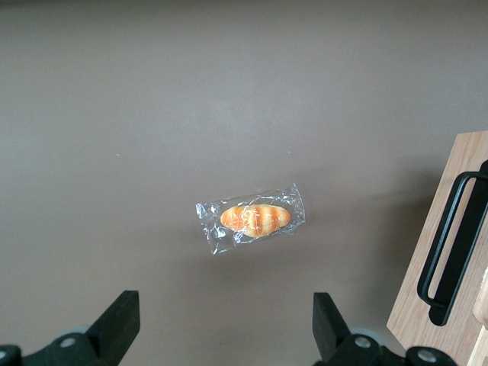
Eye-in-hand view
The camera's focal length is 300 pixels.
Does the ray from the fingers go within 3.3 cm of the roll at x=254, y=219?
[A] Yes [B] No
[B] No

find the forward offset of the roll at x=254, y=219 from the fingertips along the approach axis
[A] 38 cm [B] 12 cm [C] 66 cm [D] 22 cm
[A] 38 cm

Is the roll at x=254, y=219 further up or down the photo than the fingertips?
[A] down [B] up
[B] up

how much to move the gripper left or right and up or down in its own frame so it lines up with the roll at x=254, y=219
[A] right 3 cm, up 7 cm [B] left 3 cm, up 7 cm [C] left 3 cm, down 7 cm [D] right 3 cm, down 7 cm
[D] right 3 cm, down 7 cm

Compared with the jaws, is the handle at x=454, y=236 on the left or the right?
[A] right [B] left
[A] right

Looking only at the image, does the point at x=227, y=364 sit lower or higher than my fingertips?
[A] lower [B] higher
[A] lower

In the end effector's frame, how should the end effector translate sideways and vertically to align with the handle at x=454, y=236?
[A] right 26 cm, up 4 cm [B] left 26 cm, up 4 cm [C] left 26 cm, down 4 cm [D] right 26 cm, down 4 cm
[D] right 26 cm, down 4 cm

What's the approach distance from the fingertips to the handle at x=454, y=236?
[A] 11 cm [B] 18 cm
[B] 18 cm

